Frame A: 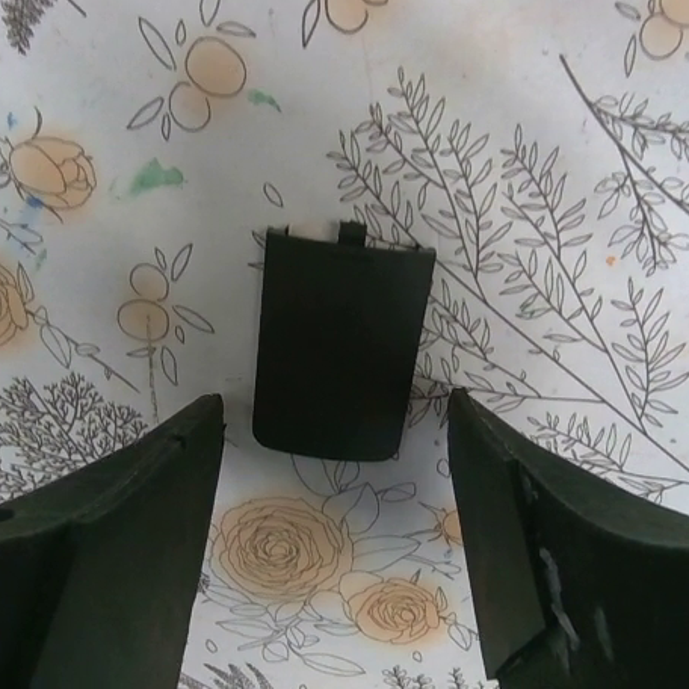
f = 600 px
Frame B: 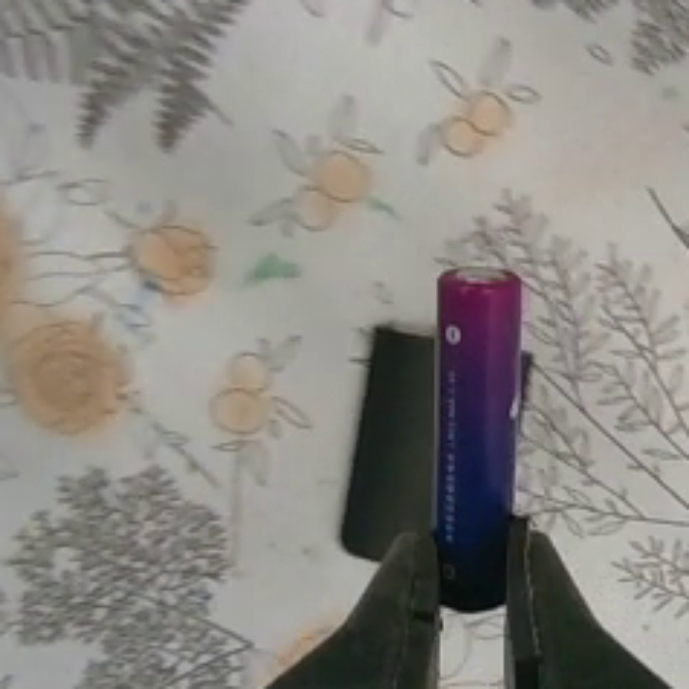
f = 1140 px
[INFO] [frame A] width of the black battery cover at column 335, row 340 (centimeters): 3.8
